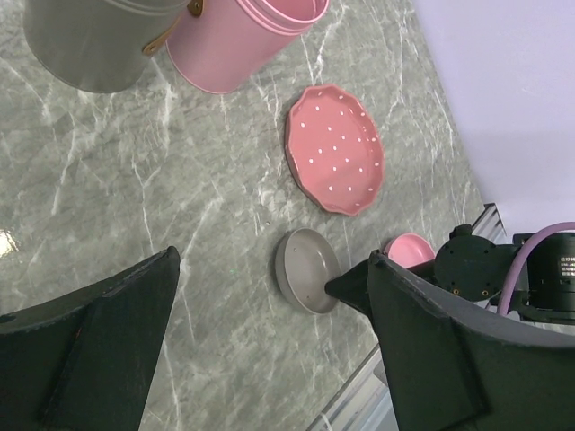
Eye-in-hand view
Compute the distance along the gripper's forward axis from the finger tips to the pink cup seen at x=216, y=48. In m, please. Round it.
0.27 m along the approach axis.
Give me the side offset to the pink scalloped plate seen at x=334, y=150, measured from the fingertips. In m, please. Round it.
Probably 0.07 m to the right.
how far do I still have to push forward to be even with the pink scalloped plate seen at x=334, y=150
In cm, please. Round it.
About 33 cm along the axis.
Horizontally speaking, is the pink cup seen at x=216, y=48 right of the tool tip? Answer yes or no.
no
